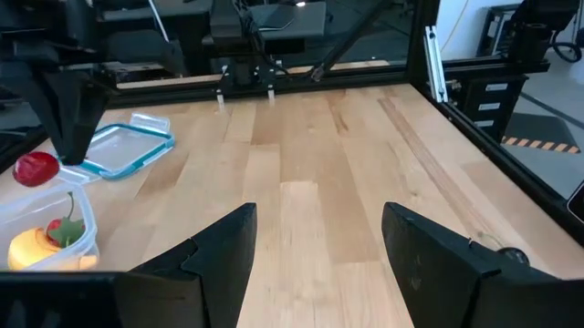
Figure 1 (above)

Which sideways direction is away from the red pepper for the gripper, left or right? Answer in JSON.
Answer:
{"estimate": "right"}
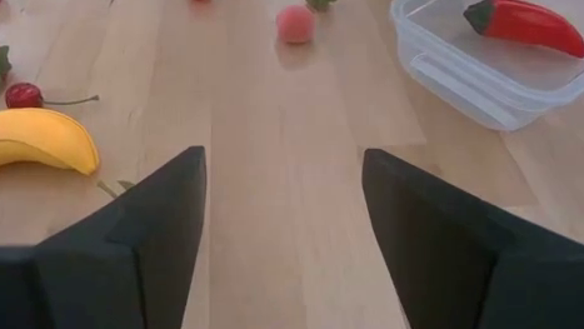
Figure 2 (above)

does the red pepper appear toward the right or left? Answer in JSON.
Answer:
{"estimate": "right"}
